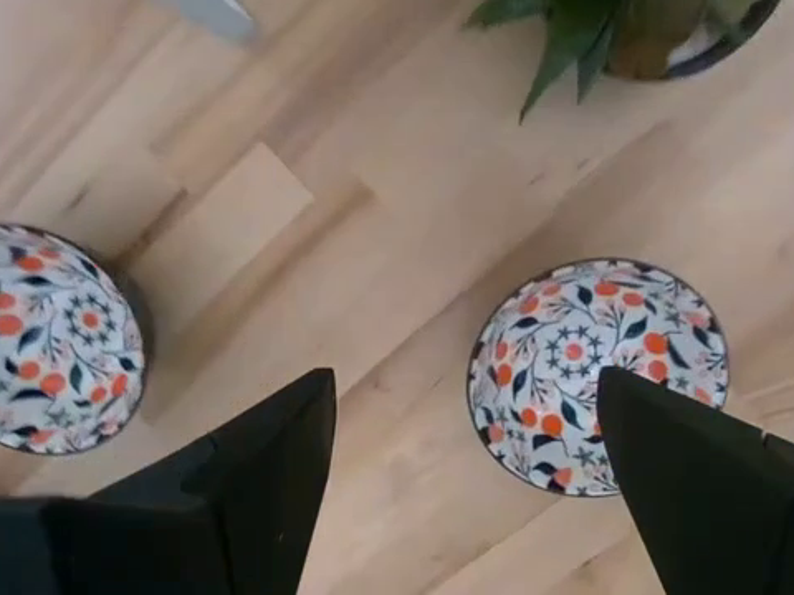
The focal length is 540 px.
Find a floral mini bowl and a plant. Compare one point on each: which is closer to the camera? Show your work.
Floral mini bowl: at (607, 313), depth ~ 28.7 cm
Plant: at (619, 35), depth ~ 19.0 cm
Depths: 19.0 < 28.7
Answer: plant
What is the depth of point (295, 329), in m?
0.31
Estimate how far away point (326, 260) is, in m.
0.30
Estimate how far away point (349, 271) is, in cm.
30.3
